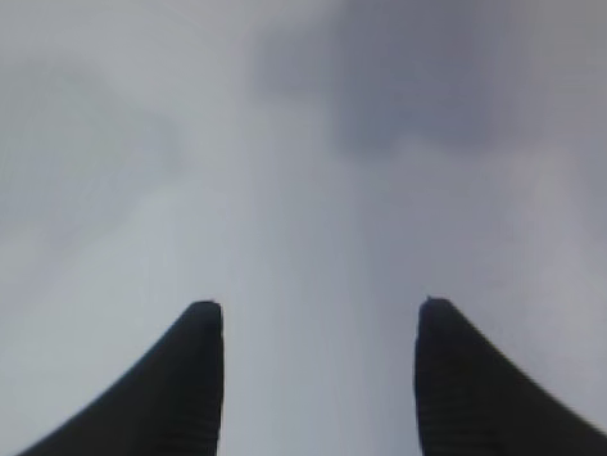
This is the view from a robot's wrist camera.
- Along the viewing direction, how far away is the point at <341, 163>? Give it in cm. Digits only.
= 23.8
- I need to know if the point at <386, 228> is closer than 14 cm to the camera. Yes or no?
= no
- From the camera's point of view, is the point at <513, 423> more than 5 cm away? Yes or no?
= yes
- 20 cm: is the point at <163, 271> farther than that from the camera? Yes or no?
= yes
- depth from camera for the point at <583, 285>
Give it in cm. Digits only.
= 25.1
